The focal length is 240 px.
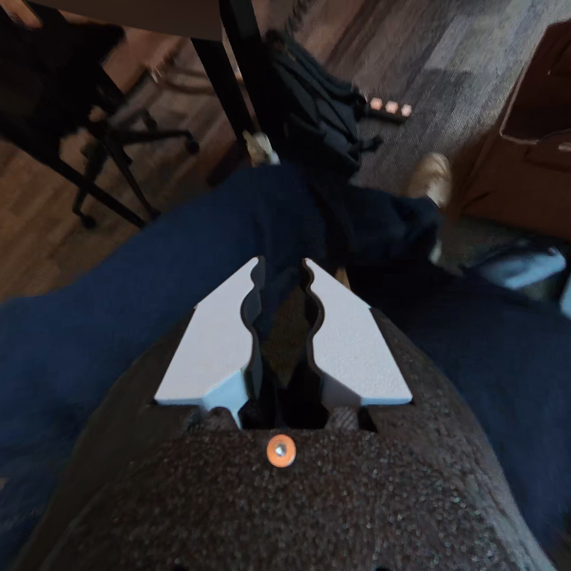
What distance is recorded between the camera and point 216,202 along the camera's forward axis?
19.2 cm

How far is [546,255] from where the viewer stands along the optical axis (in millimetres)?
630

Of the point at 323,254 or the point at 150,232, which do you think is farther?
the point at 323,254

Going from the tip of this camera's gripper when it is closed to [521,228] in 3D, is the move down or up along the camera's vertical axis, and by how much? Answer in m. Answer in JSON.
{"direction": "up", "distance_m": 0.148}

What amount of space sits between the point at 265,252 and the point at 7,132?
0.58 meters

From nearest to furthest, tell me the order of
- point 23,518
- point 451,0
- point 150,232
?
1. point 23,518
2. point 150,232
3. point 451,0

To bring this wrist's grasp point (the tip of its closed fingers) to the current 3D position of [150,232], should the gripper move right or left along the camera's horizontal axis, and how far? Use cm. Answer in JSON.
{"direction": "left", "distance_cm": 10.0}

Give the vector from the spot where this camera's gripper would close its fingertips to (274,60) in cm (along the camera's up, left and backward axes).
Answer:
(58.8, 2.8, -49.1)

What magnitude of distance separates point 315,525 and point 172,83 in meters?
1.98

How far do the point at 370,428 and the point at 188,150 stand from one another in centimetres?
135.0

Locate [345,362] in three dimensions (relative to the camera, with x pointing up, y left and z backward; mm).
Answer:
(-24, -18, -73)

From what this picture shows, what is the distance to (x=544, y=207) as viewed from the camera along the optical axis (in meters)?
0.58

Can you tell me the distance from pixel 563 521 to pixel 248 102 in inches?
60.39

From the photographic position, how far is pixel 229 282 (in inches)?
4.33

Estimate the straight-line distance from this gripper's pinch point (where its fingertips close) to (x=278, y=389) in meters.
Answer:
0.11

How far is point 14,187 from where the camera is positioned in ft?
4.83

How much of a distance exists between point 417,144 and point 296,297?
2.337 ft

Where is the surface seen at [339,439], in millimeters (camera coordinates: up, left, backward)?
(-33, -12, -51)

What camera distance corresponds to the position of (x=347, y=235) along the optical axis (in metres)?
0.21

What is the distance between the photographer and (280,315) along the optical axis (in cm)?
78.3

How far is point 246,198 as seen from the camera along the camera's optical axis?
19.6 centimetres

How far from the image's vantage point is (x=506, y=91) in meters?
0.85

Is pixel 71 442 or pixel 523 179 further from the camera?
pixel 523 179

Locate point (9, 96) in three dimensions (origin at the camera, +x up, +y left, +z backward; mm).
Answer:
(593, 867, -752)

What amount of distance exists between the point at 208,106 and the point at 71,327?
150.7cm

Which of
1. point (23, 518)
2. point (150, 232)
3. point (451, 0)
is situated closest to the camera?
point (23, 518)

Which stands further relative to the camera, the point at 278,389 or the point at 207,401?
the point at 278,389
